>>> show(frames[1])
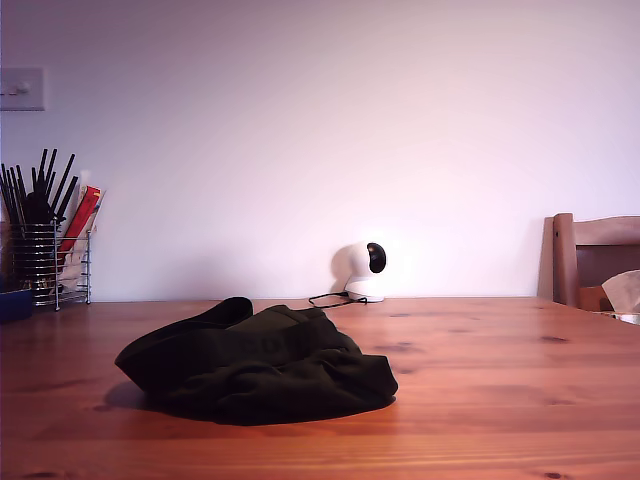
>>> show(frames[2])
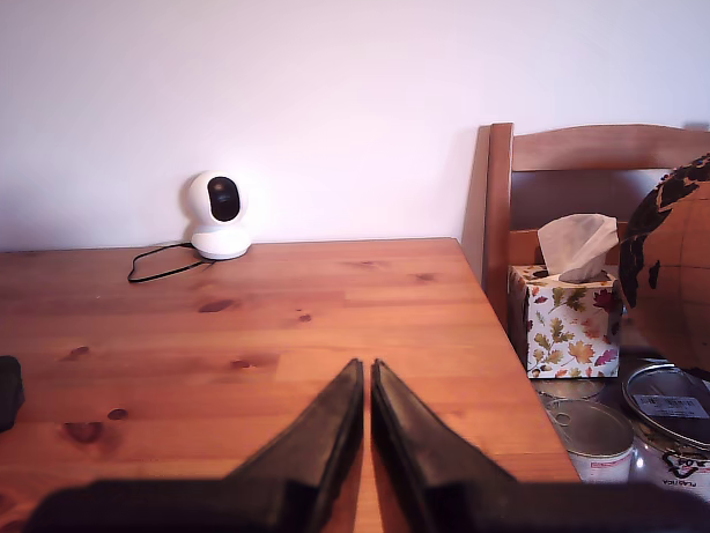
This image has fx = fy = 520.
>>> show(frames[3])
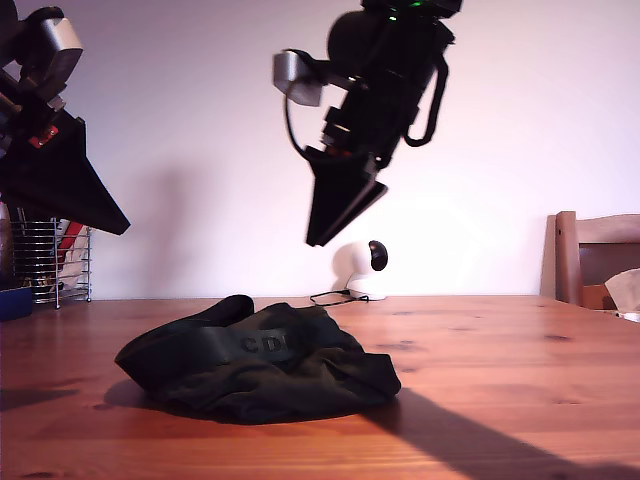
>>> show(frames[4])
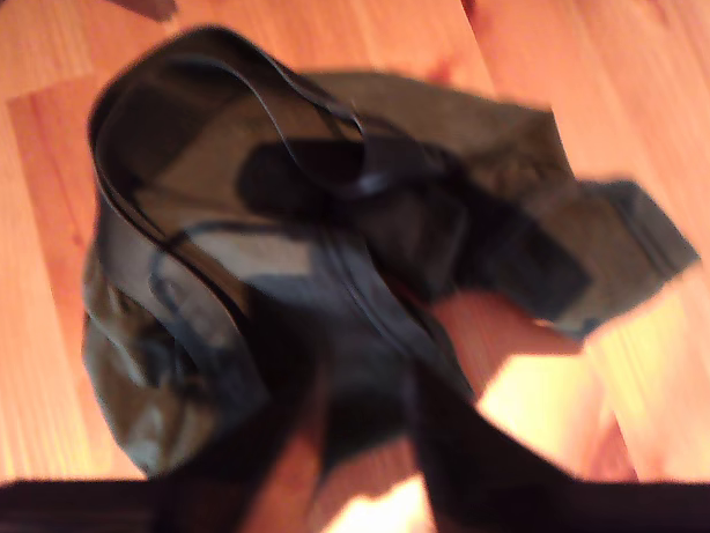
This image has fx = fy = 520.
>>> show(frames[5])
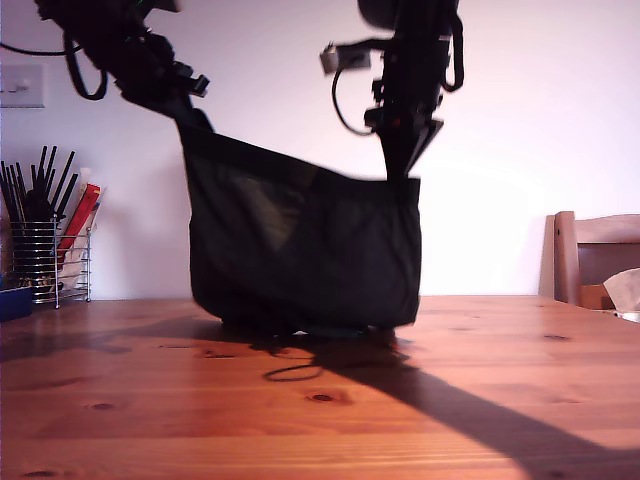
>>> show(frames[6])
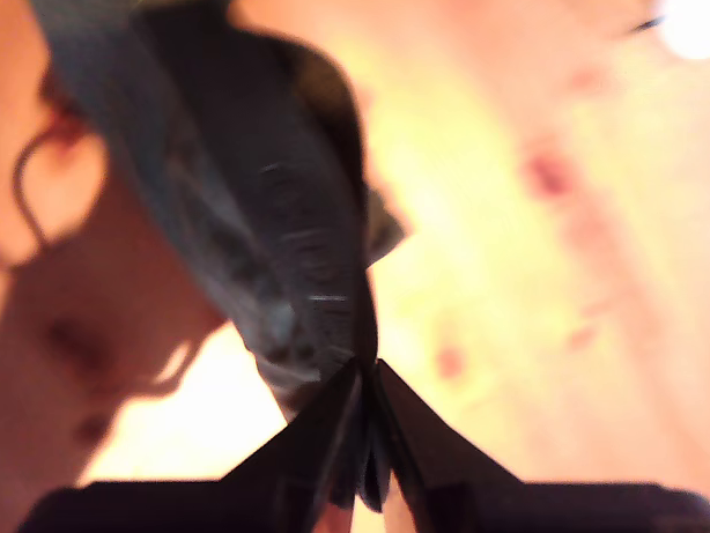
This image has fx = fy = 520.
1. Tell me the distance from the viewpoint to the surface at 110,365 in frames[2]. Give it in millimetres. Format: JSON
{"estimate_mm": 473}
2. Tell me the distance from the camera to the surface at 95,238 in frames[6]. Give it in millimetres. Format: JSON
{"estimate_mm": 279}
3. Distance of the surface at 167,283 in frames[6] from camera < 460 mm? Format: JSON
{"estimate": true}
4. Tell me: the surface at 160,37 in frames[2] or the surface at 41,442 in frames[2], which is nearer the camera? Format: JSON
{"estimate": "surface at 41,442 in frames[2]"}
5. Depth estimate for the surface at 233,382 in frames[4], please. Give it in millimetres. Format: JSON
{"estimate_mm": 207}
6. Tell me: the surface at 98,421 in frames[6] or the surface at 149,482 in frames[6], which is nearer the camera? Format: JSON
{"estimate": "surface at 149,482 in frames[6]"}
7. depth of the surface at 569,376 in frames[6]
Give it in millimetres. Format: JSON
{"estimate_mm": 380}
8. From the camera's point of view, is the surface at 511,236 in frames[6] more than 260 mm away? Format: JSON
{"estimate": true}
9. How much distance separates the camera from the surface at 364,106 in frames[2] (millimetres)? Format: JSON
{"estimate_mm": 758}
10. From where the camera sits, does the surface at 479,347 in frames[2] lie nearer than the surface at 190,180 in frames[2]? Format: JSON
{"estimate": true}
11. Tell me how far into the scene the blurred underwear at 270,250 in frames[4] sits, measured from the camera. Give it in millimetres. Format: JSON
{"estimate_mm": 210}
